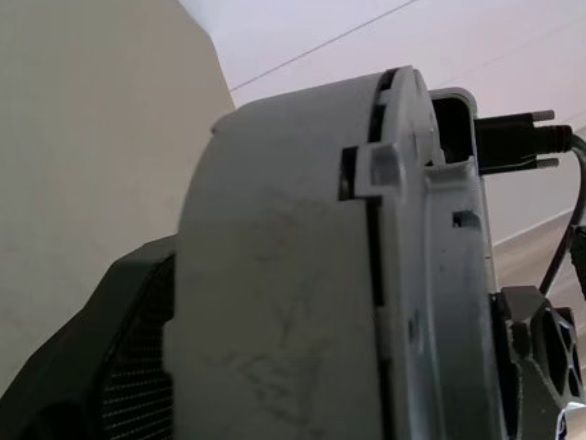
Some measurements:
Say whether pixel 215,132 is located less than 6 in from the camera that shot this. yes
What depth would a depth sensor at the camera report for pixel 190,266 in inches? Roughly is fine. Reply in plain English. That's 3 in.
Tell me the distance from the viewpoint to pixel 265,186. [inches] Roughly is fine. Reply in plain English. 3 in from the camera.
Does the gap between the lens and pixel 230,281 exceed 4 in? no
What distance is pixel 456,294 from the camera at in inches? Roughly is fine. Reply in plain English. 3 in, roughly.
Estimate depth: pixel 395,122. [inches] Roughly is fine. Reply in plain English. Looks like 3 in.
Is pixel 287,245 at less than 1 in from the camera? no
